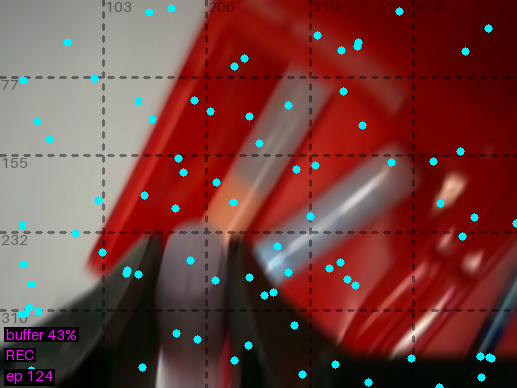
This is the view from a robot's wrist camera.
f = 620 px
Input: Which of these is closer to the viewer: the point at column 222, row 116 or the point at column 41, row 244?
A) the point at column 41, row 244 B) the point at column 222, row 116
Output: B) the point at column 222, row 116
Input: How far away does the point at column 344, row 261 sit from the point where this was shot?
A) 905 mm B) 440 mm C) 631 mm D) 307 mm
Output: D) 307 mm
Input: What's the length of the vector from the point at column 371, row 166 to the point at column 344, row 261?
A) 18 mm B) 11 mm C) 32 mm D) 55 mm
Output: D) 55 mm
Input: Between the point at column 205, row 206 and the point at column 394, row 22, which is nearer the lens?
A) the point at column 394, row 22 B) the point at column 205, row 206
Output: A) the point at column 394, row 22
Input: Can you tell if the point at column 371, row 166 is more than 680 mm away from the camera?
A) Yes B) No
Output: B) No
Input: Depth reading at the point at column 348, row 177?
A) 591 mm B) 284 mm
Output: B) 284 mm
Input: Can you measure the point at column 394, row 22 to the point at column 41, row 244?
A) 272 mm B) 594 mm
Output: A) 272 mm
